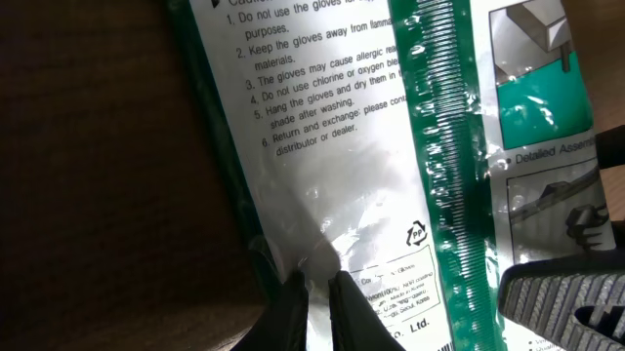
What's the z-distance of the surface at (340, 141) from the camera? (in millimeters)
86 mm

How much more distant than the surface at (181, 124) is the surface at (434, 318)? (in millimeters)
29 mm

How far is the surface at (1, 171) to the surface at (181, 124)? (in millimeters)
35 mm

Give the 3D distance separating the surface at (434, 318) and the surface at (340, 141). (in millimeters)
68 mm

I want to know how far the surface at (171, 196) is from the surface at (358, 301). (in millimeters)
51 mm

